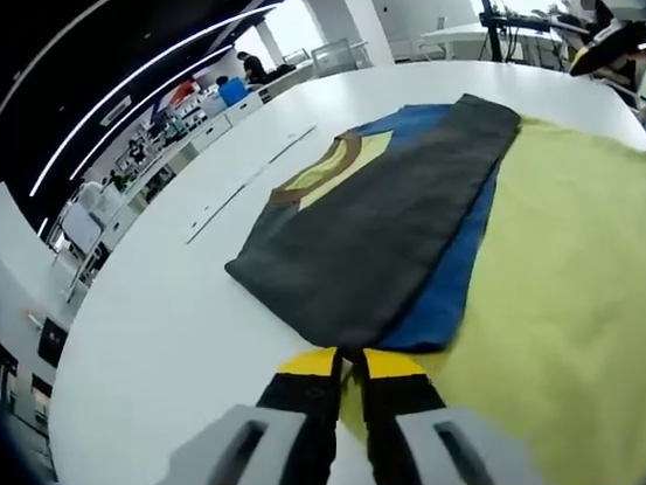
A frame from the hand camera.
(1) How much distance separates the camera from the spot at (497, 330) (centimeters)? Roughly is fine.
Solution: 10 cm
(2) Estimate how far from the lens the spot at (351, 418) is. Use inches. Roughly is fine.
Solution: 4 in
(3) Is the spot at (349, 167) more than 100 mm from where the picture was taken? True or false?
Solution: true
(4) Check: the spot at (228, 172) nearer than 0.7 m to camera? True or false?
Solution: true
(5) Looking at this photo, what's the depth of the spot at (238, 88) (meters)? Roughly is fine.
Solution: 2.04 m
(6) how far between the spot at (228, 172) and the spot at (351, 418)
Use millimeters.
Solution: 466 mm
